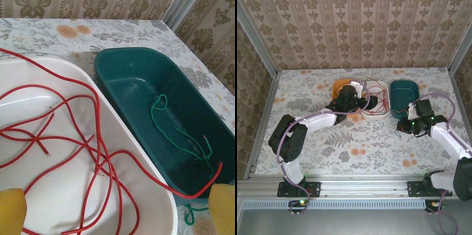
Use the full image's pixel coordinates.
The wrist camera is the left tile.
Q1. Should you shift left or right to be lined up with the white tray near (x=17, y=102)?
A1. Left.

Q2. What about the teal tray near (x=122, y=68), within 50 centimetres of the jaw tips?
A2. yes

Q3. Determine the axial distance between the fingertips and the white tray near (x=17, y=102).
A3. Approximately 0.186 metres.

